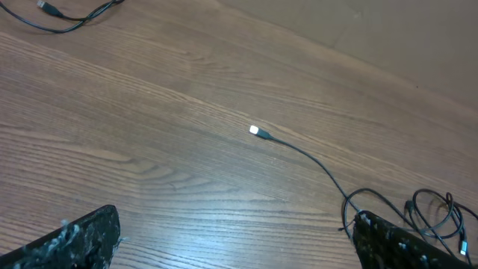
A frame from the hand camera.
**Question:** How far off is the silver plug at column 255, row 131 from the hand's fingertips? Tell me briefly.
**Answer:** 39.8 cm in a straight line.

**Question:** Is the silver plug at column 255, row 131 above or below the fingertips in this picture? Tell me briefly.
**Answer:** In the picture, the silver plug at column 255, row 131 is above the fingertips.

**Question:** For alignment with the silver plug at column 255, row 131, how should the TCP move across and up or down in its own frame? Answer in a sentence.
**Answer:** Move 3.0 cm right and 13.7 cm down.

